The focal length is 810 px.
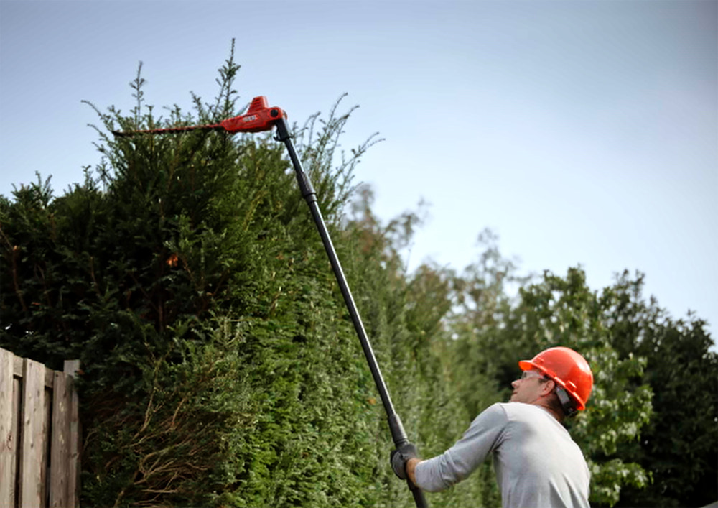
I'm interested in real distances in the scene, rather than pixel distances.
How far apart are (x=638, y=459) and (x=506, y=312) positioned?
636 centimetres

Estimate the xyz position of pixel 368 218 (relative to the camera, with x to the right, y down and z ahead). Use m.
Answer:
(0.30, -1.11, 25.28)

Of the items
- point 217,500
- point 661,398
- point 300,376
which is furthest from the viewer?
point 661,398

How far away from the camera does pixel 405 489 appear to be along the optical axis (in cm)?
909

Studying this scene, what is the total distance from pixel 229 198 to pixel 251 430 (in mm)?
1632

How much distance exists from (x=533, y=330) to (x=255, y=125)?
52.4ft

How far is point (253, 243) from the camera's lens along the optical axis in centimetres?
588

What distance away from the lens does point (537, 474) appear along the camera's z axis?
3965mm

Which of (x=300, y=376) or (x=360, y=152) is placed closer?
(x=300, y=376)

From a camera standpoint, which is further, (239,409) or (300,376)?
(300,376)

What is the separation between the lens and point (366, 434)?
26.3ft

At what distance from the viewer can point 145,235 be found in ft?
18.5

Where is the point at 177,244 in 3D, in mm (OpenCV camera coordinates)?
(-1248, -64, 5609)

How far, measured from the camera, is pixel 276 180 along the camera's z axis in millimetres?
7070

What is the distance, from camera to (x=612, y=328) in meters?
18.6

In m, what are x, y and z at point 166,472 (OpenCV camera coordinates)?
(-1.26, 1.43, 5.32)

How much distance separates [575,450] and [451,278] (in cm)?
2855

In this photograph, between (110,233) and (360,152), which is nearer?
(110,233)

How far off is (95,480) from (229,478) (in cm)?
86

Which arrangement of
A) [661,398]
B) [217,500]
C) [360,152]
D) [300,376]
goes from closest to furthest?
1. [217,500]
2. [300,376]
3. [360,152]
4. [661,398]

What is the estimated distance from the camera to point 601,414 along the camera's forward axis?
15.9m

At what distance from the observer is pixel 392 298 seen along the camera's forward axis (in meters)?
10.8

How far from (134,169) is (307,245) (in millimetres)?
1979
